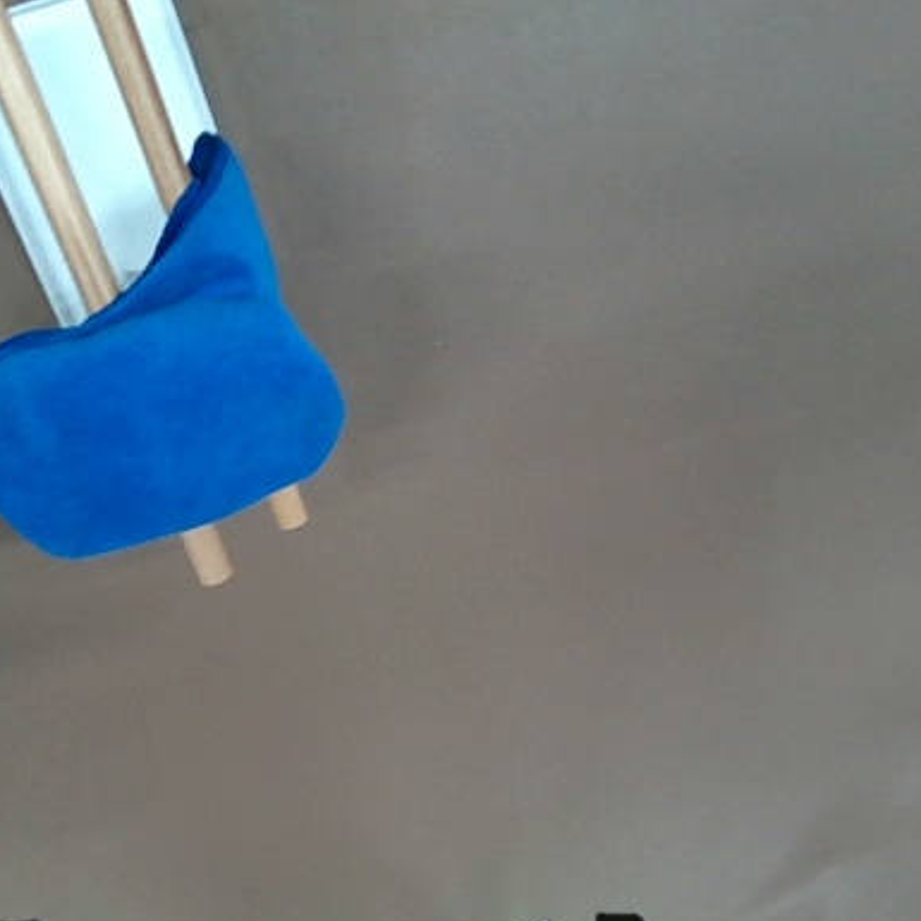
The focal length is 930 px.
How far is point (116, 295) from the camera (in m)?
0.350
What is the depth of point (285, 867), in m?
0.636
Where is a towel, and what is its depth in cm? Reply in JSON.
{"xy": [139, 417], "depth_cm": 33.4}
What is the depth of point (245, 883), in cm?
63.3
